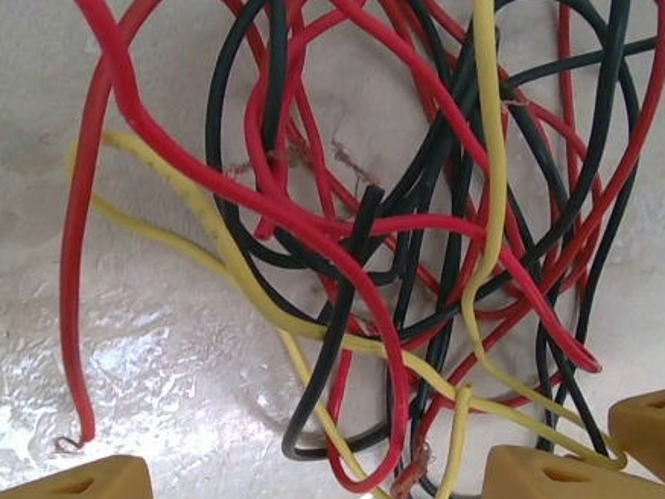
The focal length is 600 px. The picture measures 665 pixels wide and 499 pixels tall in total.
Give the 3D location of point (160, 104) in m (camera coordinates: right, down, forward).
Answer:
(-0.041, -0.034, 0.139)

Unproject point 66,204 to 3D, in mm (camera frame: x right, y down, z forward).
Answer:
(-60, -10, 131)

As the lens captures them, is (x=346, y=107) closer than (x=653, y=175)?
Yes

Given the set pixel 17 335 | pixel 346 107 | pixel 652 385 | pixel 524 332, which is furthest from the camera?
pixel 652 385

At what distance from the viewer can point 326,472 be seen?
175 mm

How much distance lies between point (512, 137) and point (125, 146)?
120 mm

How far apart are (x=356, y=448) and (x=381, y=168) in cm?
8.3

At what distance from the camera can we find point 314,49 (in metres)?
0.154

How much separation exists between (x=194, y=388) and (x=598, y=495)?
105 mm

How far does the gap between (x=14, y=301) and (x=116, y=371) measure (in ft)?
0.095

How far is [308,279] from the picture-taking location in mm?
163

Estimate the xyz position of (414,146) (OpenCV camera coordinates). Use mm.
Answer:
(24, -30, 173)

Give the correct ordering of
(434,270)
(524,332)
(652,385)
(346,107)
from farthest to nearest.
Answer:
(652,385) > (524,332) > (434,270) > (346,107)

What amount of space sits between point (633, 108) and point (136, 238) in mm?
161

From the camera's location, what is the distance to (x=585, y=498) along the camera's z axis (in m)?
0.073

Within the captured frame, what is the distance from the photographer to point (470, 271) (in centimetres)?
17.6

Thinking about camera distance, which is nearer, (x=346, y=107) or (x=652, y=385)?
(x=346, y=107)

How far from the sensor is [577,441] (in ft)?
0.712

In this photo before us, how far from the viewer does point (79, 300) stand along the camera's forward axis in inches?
5.35

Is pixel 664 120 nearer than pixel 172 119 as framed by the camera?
No

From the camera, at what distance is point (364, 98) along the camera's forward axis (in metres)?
0.163

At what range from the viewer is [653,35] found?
0.212 meters
